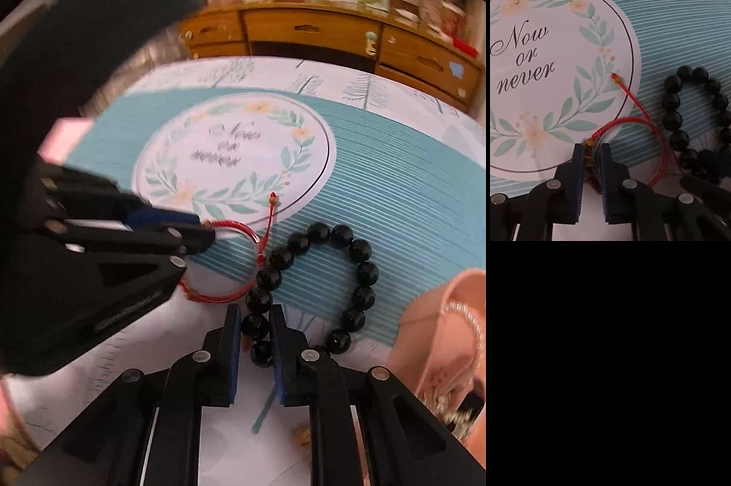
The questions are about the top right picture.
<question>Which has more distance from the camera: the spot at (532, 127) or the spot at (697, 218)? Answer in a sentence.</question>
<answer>Ranking the spot at (697, 218) and the spot at (532, 127) by depth, the farther comes out as the spot at (532, 127).</answer>
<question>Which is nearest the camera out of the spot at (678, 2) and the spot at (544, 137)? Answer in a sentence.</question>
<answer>Out of the spot at (678, 2) and the spot at (544, 137), closest to the camera is the spot at (544, 137).</answer>
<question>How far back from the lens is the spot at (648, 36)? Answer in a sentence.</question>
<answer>From the lens, the spot at (648, 36) is about 15.2 cm away.</answer>
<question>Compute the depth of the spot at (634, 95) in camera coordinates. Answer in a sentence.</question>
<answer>The spot at (634, 95) lies at roughly 14.3 cm from the camera.</answer>
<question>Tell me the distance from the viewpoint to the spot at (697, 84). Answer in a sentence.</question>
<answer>As far as I can tell, the spot at (697, 84) is 14.9 cm from the camera.</answer>
